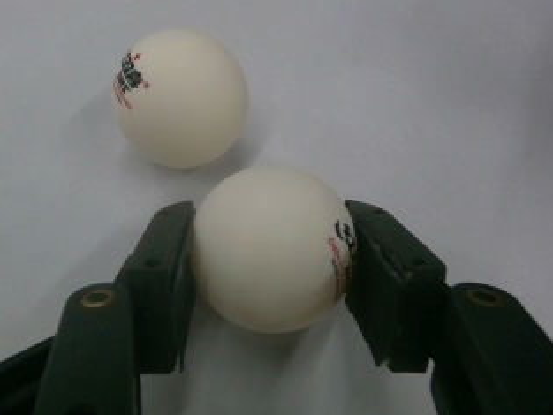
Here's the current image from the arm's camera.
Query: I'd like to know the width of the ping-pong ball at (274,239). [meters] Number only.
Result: 0.031
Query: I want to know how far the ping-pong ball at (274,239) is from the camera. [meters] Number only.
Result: 0.067
